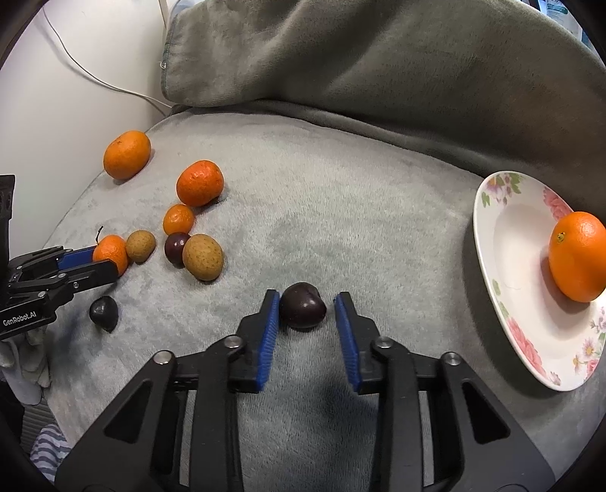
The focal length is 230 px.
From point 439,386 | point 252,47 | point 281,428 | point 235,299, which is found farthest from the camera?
point 252,47

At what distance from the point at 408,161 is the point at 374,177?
0.044m

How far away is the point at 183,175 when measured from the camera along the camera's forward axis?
0.527 feet

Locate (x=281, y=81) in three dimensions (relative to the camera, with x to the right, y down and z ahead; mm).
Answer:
(-27, -180, 220)

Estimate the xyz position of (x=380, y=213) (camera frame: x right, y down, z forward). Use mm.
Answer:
(53, -18, 158)

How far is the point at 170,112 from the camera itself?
1.043 feet

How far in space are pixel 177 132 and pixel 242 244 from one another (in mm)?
252

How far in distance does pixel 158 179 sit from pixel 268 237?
0.536 feet

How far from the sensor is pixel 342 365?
0.105 m

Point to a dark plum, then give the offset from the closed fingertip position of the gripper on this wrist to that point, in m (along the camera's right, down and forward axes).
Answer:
[302,304], offset (-0.002, -0.004, -0.017)

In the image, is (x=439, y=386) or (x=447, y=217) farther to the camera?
(x=447, y=217)

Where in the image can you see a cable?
(99, 79)

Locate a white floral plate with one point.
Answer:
(508, 242)

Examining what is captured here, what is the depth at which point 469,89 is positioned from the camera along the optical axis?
4.99 inches

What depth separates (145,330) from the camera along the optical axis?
119 mm

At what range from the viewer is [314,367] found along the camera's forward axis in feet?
0.345

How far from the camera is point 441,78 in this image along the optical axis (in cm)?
13.4

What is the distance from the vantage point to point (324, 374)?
0.337 ft

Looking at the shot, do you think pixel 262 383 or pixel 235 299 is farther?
pixel 235 299

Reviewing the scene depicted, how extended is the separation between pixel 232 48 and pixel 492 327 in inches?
14.51
